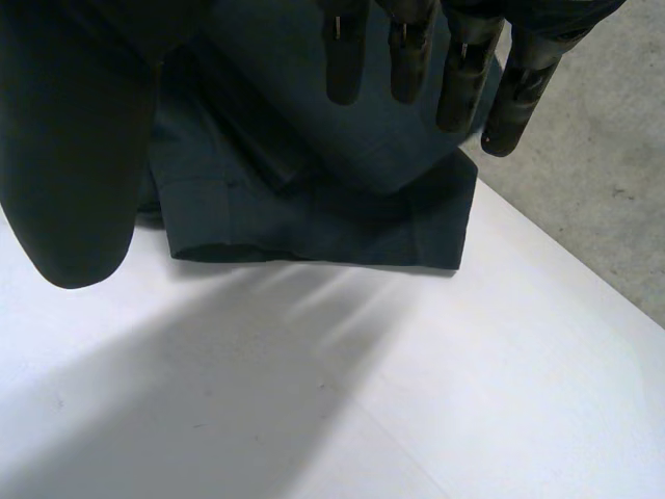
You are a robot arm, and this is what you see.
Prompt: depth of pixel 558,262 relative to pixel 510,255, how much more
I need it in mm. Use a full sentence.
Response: Pixel 558,262 is farther from the camera than pixel 510,255 by 83 millimeters.

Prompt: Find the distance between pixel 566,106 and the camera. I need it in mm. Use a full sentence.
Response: Pixel 566,106 is at a depth of 579 millimeters.

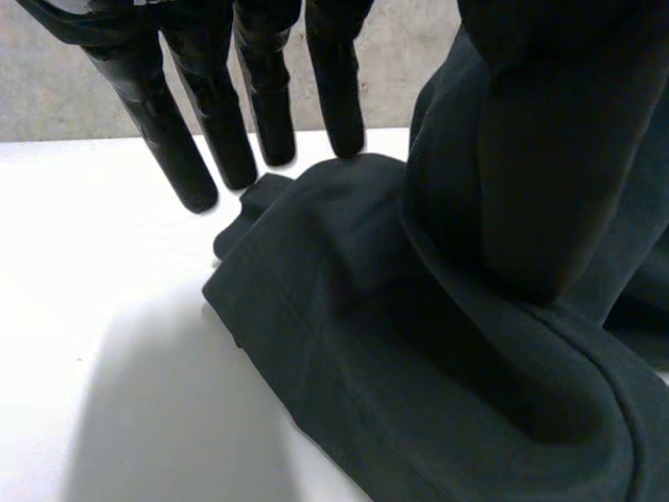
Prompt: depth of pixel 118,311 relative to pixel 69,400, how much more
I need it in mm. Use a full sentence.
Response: Pixel 118,311 is farther from the camera than pixel 69,400 by 64 millimeters.

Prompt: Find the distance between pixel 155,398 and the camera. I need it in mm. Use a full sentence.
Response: Pixel 155,398 is at a depth of 269 millimeters.

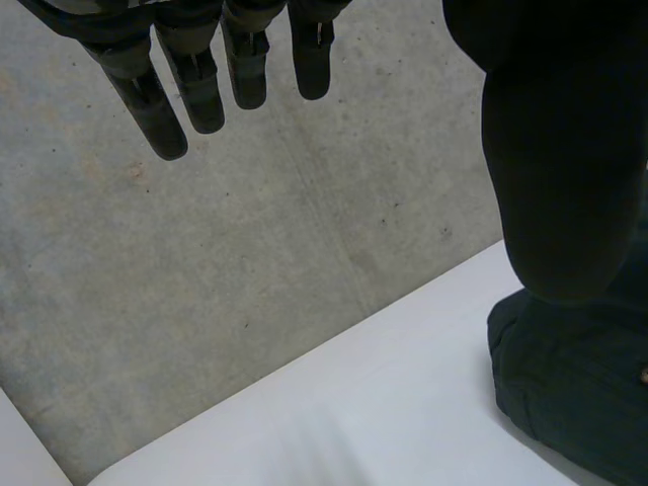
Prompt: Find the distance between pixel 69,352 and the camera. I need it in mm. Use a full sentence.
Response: Pixel 69,352 is at a depth of 623 millimeters.

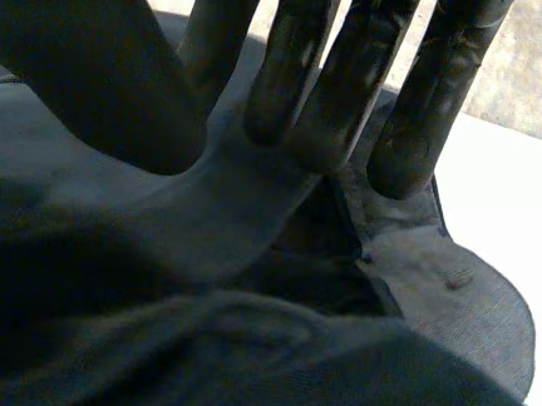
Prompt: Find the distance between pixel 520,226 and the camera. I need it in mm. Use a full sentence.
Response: Pixel 520,226 is at a depth of 324 millimeters.

